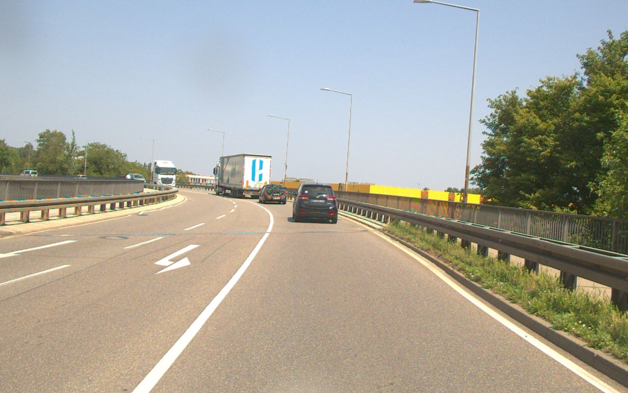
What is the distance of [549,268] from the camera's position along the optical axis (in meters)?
8.18

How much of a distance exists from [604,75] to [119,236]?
52.1ft

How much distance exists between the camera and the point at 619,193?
13.1 metres

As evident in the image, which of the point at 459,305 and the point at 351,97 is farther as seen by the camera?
the point at 351,97

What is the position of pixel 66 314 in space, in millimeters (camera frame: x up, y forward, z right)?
(-1316, 7296, -2916)

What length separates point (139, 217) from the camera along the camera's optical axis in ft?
83.8

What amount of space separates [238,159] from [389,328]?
174 ft

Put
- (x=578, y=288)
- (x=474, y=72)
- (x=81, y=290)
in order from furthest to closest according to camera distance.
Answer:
1. (x=474, y=72)
2. (x=81, y=290)
3. (x=578, y=288)

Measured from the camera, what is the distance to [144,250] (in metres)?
13.9

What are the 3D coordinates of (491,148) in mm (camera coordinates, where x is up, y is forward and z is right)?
(1801, 24017, 6992)

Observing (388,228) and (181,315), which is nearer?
(181,315)

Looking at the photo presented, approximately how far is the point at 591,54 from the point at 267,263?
16160mm

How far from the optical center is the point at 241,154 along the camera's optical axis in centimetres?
5770

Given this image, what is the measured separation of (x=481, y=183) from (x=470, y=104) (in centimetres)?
374

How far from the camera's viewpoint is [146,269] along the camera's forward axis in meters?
11.0

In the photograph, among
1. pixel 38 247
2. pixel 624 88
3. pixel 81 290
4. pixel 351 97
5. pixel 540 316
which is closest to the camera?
pixel 540 316

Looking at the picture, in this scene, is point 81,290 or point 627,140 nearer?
point 81,290

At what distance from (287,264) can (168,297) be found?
4079mm

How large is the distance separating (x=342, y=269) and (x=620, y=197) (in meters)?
6.15

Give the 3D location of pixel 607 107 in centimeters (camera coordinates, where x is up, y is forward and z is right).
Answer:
(293, 2107, 1016)

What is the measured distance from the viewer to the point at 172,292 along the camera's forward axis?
8.71 meters

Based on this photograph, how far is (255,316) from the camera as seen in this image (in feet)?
24.1

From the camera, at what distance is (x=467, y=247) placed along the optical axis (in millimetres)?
12572
